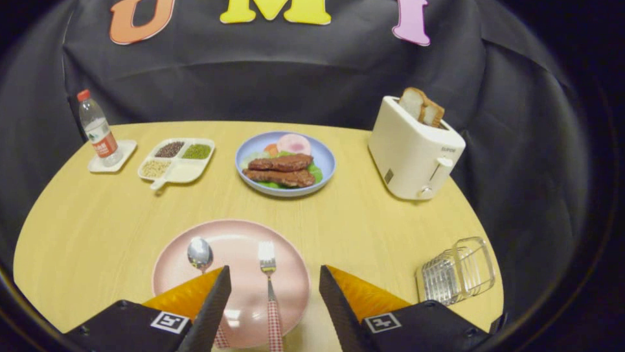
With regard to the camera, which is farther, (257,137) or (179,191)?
(257,137)

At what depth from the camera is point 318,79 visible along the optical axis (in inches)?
24.53

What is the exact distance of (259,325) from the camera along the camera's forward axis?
181mm

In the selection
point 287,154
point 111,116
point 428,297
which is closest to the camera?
point 428,297

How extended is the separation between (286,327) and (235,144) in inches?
17.78

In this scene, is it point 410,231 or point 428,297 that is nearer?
point 428,297

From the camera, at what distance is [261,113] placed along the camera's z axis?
2.194 ft

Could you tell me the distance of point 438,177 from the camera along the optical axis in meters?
0.362

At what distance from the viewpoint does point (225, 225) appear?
0.906ft

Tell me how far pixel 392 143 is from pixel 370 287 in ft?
1.211

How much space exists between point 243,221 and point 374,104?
665mm

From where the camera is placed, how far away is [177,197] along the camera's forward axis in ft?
1.039

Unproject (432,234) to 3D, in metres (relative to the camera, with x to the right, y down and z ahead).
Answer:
(0.246, 0.129, 0.351)

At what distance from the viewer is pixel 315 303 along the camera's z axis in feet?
0.737

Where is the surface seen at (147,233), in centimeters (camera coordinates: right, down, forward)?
(-25.7, 10.6, 24.3)

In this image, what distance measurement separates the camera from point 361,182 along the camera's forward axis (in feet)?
1.461

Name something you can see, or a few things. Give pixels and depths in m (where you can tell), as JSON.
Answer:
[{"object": "wire cutlery holder", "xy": [456, 271]}, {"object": "pink plate", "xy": [238, 246], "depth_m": 0.269}, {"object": "white toaster", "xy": [412, 151], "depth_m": 0.343}, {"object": "fork", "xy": [269, 284], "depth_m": 0.232}, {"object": "spoon", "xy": [199, 254], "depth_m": 0.232}, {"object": "water bottle", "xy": [98, 132]}]

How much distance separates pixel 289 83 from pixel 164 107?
457 mm
